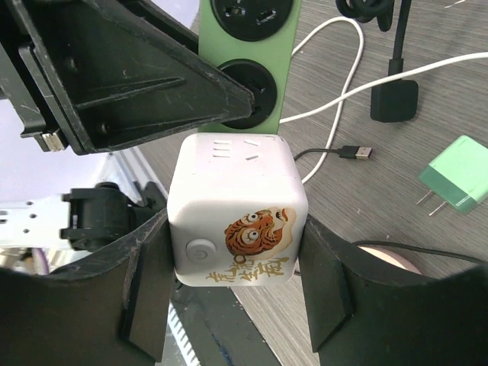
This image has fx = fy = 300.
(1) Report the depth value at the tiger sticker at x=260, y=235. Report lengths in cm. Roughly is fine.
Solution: 12 cm
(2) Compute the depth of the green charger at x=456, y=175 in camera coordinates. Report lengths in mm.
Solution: 213 mm
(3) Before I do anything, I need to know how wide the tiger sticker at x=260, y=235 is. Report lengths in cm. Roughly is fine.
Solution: 3 cm
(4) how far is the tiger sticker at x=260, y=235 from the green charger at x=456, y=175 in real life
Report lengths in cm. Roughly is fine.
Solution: 17 cm
